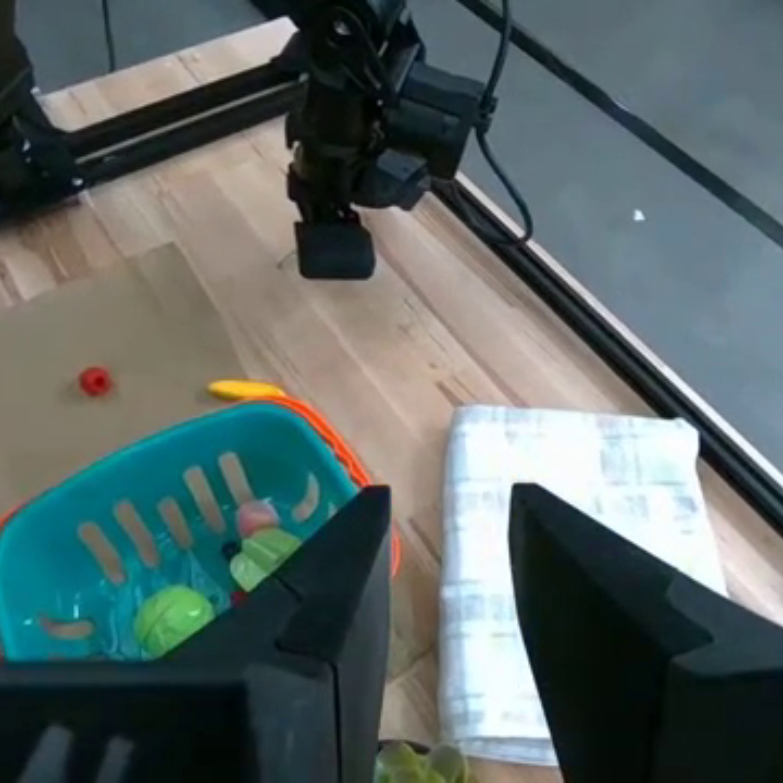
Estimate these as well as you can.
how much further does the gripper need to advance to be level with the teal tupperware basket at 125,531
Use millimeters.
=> about 340 millimeters
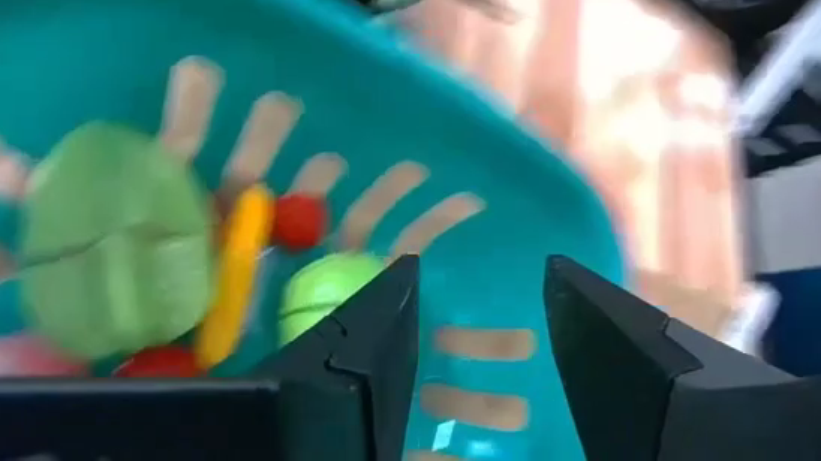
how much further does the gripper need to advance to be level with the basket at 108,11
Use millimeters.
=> about 41 millimeters
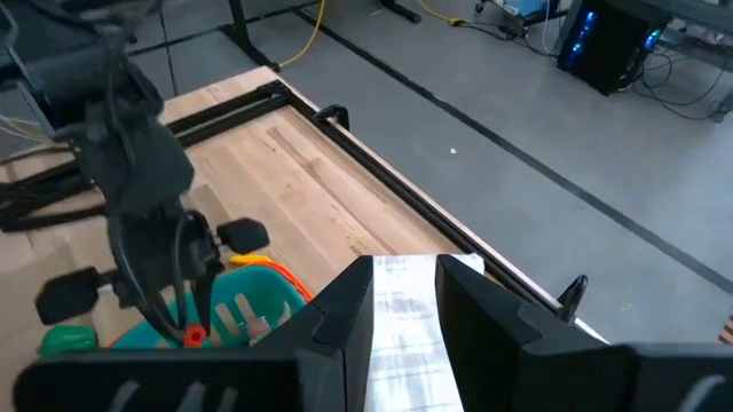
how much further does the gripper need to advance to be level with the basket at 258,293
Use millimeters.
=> about 339 millimeters
